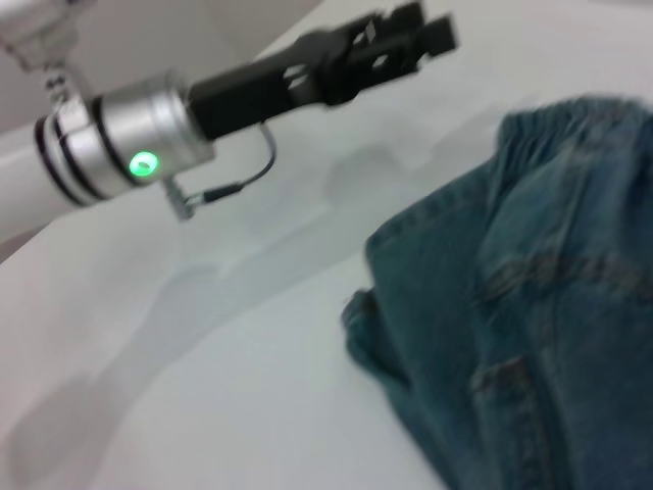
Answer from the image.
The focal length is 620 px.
Operator: Can you see the waist?
Robot: Yes.
Operator: How far is the spot at pixel 220,336 from me, looking through this camera? (Unit: centimeters)
Robot: 42.5
